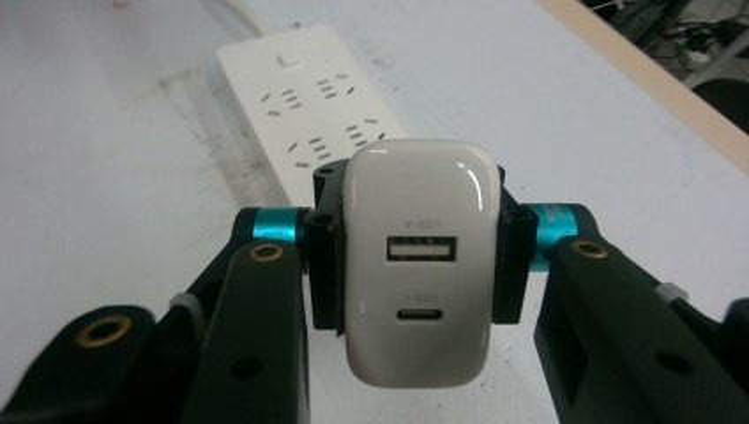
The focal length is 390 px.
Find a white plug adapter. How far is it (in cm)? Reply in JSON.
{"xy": [423, 189], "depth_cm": 8.7}
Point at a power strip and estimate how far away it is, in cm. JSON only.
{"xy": [315, 110], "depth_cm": 24.4}
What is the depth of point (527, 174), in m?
0.285
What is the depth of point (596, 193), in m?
0.286
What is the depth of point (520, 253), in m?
0.089
